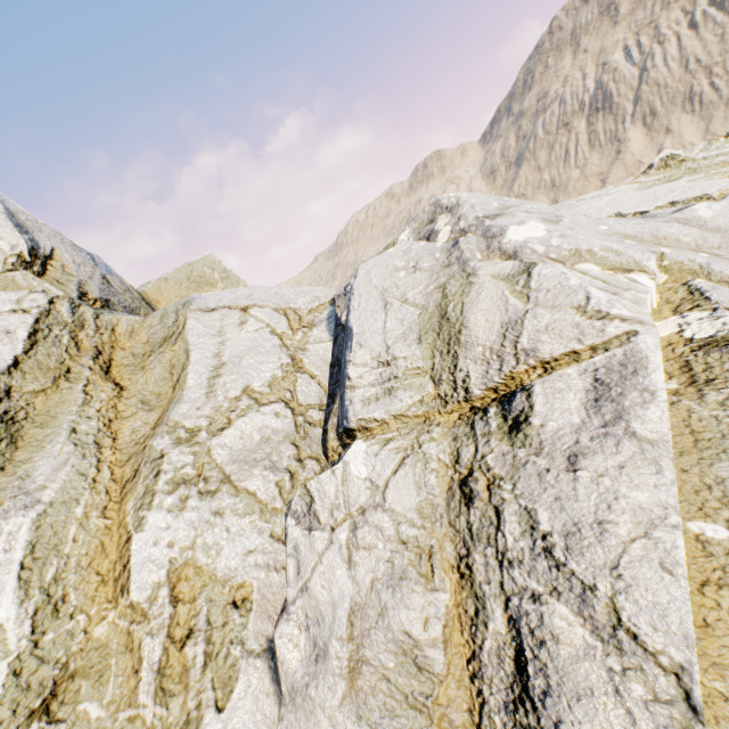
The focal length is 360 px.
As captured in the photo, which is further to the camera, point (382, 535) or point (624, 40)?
point (624, 40)

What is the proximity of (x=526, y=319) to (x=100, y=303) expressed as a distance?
921 centimetres

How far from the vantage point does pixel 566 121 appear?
191 feet

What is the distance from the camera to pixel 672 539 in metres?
2.73

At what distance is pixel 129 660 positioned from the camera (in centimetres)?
414

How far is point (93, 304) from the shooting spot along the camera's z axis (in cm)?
843

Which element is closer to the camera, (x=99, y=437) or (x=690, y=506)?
(x=690, y=506)

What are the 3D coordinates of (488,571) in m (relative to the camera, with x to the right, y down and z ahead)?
(1.22, 2.05, 3.61)

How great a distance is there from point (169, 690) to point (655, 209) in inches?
747

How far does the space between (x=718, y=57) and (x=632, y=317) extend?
6273 cm

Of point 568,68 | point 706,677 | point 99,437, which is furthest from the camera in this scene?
point 568,68

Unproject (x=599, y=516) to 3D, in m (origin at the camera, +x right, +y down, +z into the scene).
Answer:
(1.99, 1.28, 3.08)

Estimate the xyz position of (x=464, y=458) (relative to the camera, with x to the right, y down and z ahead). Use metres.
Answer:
(1.16, 1.09, 4.25)

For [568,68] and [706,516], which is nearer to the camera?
[706,516]

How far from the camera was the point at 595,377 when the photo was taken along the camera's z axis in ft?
11.6

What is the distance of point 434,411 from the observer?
486cm

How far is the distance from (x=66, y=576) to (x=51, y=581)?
150 mm

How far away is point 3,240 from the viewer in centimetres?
711

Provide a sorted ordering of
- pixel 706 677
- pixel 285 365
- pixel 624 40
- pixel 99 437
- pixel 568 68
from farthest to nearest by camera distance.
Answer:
pixel 568 68, pixel 624 40, pixel 285 365, pixel 99 437, pixel 706 677

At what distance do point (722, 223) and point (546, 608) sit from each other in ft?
19.7

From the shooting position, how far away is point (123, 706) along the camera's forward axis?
3.95 meters

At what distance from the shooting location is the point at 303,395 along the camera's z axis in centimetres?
690

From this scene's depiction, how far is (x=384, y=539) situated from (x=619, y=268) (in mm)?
4603
